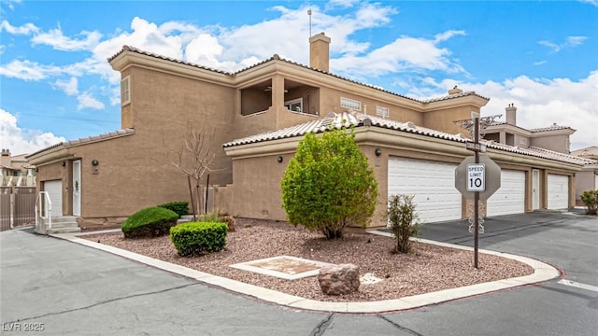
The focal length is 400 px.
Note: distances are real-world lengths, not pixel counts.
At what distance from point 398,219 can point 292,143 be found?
599cm

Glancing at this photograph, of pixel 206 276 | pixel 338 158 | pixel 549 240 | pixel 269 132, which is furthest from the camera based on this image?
pixel 269 132

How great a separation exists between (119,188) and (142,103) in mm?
3855

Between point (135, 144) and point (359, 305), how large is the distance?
1422 centimetres

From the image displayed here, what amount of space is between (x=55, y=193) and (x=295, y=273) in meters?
16.0

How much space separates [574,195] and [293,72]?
71.3 feet

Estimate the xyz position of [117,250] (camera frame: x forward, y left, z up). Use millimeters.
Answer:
(11594, 5247, -2387)

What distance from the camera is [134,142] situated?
17391mm

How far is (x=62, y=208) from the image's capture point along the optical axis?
17875mm

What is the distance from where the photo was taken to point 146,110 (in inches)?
701

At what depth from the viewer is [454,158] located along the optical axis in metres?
15.9

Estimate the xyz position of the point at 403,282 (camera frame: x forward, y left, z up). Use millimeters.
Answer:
(7426, -1927, -2117)

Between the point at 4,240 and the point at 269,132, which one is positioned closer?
the point at 4,240

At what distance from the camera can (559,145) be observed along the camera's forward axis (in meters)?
34.0

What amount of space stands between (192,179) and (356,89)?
10.3 m

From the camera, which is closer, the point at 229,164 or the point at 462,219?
the point at 462,219

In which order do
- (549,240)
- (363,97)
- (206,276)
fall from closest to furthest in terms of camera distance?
1. (206,276)
2. (549,240)
3. (363,97)

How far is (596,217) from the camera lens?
20328mm

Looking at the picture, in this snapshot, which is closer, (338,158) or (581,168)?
(338,158)

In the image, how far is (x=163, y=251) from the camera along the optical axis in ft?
36.6

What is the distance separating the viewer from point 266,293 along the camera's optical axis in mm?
6883

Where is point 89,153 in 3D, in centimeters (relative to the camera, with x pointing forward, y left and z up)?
(1631, 852, 59)

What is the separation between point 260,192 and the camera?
16.3 metres
